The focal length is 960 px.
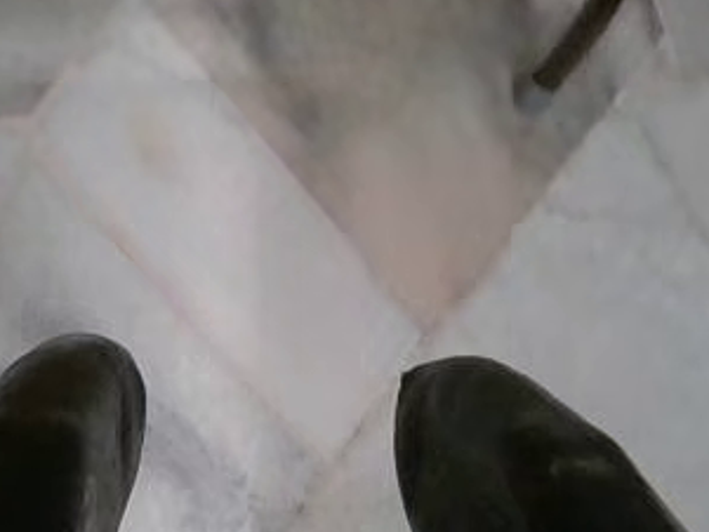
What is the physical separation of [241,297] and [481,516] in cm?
58.2

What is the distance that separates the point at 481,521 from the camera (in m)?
0.076

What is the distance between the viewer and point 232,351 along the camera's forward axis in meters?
0.648

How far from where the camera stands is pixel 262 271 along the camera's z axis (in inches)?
25.86

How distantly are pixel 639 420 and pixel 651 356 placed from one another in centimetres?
4.8

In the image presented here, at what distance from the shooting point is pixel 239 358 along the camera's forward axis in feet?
2.133

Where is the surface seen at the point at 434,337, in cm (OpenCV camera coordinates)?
(5.5, 5.2, 69.4)

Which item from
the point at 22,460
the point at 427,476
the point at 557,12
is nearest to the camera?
the point at 22,460

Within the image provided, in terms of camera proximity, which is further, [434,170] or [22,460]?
[434,170]

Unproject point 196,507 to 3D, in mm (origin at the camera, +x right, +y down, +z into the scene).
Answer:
(-109, 166, 638)

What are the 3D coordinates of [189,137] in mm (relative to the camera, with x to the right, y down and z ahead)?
(-114, -87, 644)

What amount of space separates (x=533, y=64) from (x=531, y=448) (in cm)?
67.3

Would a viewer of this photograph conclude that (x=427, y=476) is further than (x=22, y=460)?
Yes

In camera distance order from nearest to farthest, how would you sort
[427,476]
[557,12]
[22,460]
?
[22,460]
[427,476]
[557,12]

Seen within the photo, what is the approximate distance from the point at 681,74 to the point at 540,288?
195 millimetres

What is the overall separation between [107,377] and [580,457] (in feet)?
0.138

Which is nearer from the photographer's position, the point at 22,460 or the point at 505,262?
the point at 22,460

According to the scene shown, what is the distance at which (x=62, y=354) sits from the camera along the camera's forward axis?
87 millimetres

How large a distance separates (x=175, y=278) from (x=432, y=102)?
223mm

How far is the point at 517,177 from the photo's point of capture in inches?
28.16

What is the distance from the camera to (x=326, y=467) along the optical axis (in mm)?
667

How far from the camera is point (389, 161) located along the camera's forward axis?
0.687 m

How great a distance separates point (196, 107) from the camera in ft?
2.119
